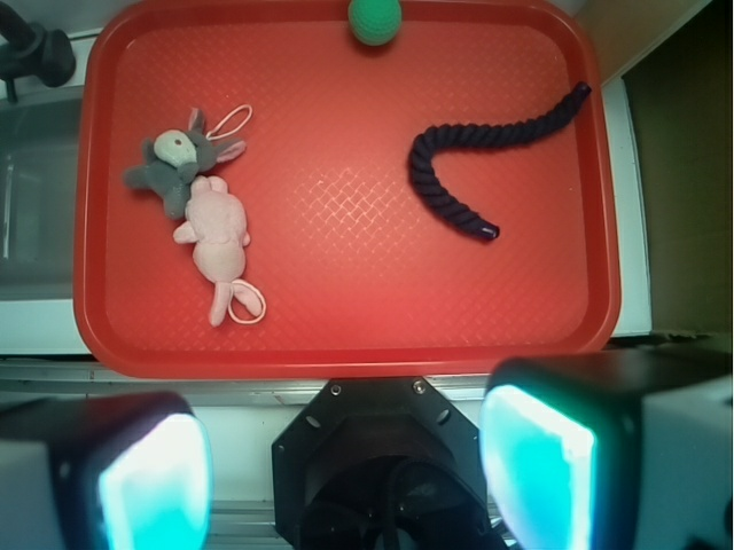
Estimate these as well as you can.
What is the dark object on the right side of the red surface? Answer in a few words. A dark twisted rope
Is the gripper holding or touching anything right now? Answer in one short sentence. No, the gripper isn't holding or touching anything.
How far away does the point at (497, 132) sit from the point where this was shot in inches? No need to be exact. Around 11 inches.
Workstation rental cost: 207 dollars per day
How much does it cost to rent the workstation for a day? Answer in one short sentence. Renting the workstation costs 207 dollars per day.
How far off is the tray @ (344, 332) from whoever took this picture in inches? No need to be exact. Around 11 inches.
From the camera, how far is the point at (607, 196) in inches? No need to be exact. Around 11 inches.
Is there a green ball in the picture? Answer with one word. Yes
